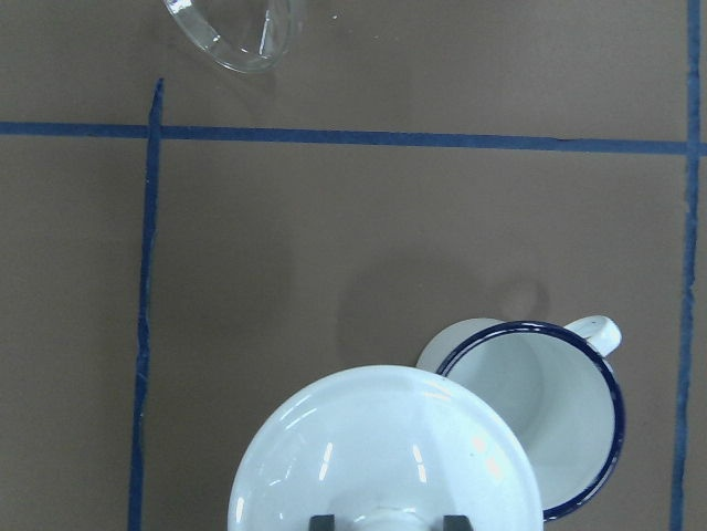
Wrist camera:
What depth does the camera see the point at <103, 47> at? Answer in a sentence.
Seen from the camera, the point at <103, 47> lies at a depth of 36.9 centimetres.
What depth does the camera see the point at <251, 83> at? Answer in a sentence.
Seen from the camera, the point at <251, 83> lies at a depth of 37.1 centimetres.
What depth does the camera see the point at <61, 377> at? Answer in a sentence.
Seen from the camera, the point at <61, 377> lies at a depth of 36.9 centimetres.
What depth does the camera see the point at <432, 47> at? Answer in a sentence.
Seen from the camera, the point at <432, 47> lies at a depth of 37.1 centimetres.
